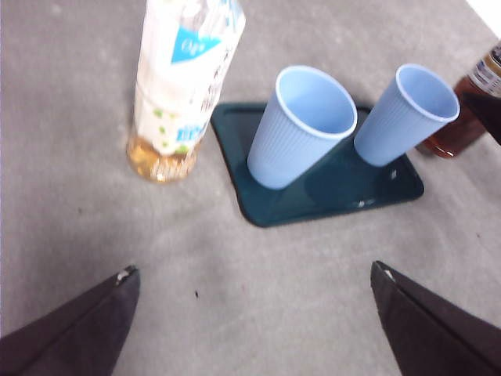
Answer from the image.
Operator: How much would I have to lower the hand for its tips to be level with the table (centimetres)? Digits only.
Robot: 19.4
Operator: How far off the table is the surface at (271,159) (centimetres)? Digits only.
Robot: 5.0
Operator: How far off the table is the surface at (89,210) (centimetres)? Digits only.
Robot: 0.0
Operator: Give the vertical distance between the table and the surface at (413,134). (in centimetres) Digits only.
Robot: 7.8
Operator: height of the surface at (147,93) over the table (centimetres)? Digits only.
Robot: 10.8
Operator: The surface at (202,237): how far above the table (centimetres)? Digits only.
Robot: 0.0
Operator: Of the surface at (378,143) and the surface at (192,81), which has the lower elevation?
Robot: surface at (378,143)
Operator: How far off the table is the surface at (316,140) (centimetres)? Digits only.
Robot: 10.4
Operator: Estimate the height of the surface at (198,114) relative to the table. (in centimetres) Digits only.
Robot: 10.3
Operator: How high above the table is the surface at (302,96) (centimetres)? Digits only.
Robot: 8.5
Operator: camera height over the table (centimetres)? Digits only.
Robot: 30.6
